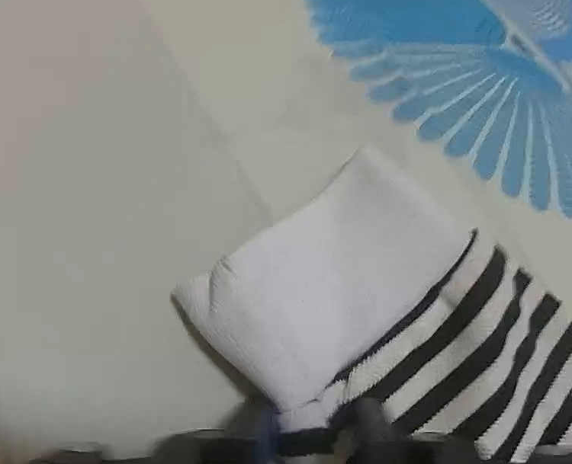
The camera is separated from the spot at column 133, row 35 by 26.2cm.
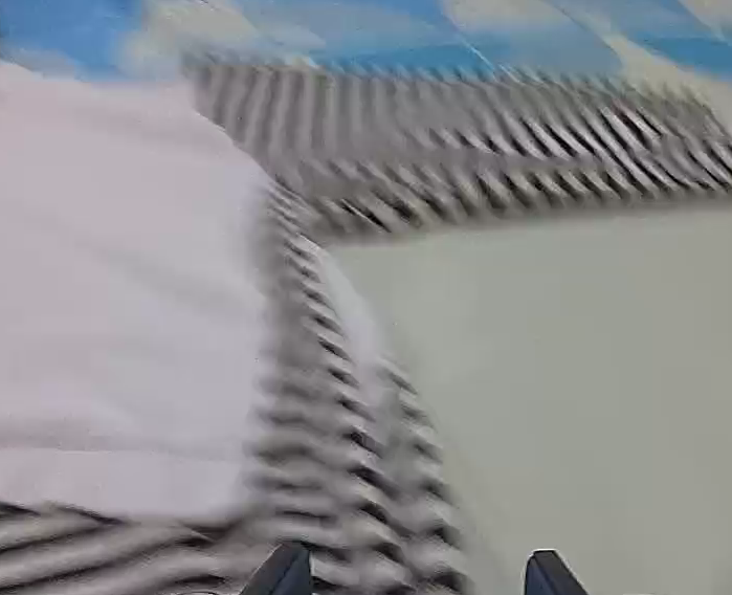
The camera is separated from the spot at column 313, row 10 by 64.9cm.
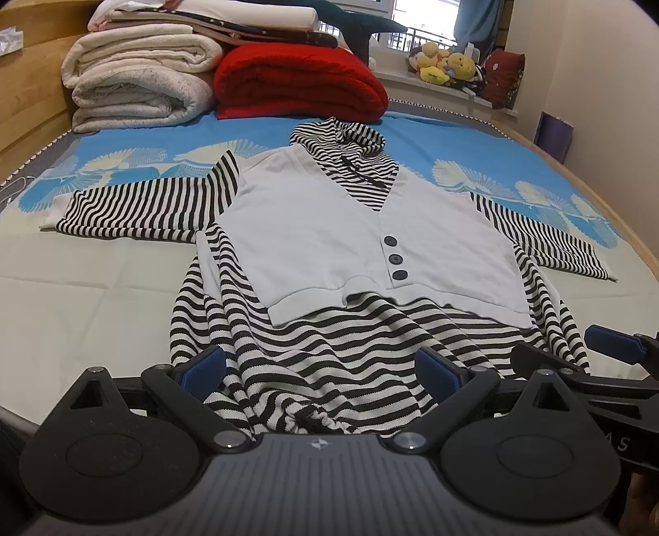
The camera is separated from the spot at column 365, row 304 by 34.0cm.
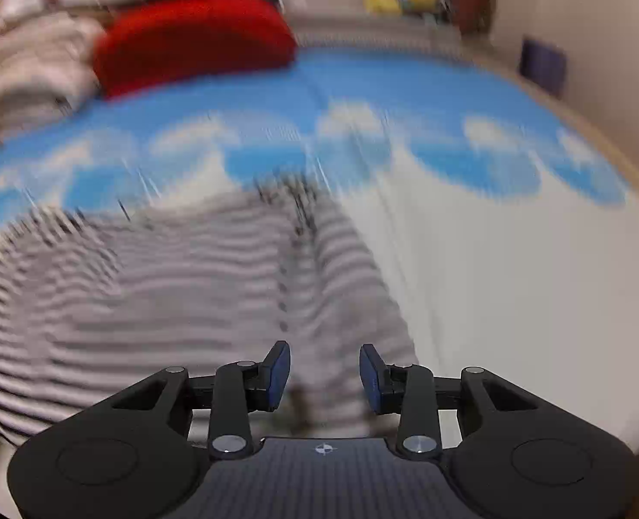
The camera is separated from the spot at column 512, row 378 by 22.6cm.
